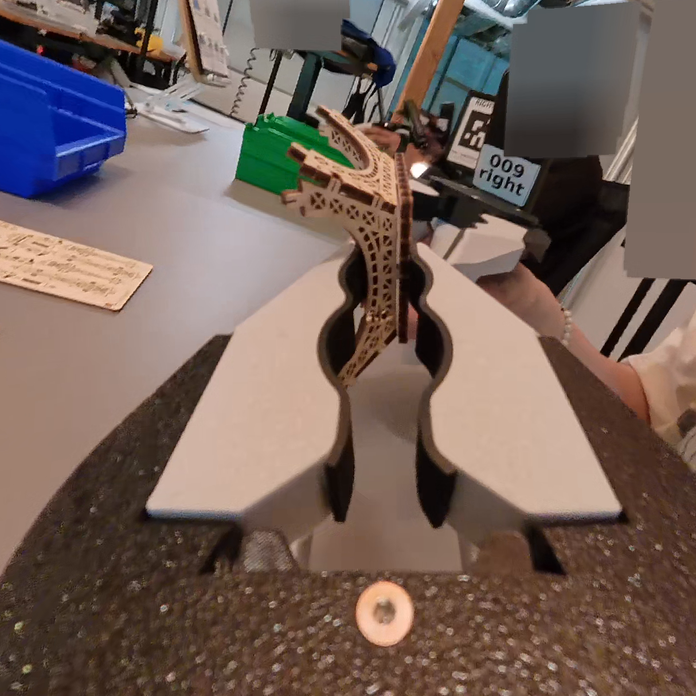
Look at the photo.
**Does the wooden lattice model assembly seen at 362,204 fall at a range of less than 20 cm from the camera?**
yes

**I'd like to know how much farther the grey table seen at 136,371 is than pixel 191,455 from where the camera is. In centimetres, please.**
approx. 22.4 cm

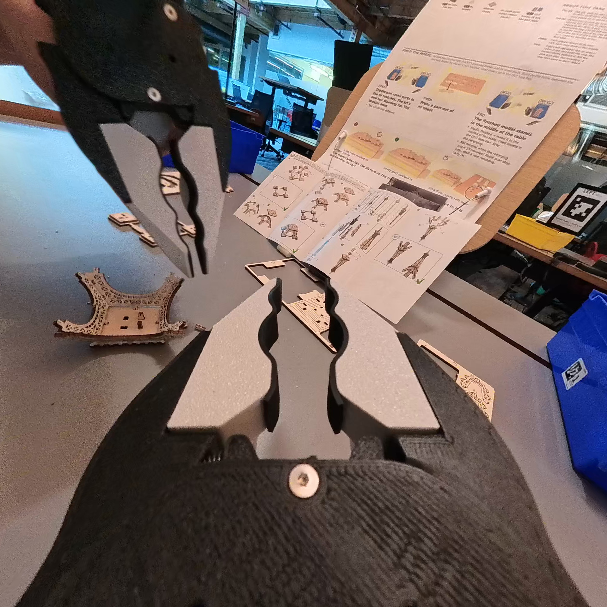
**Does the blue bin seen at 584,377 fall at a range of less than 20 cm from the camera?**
no

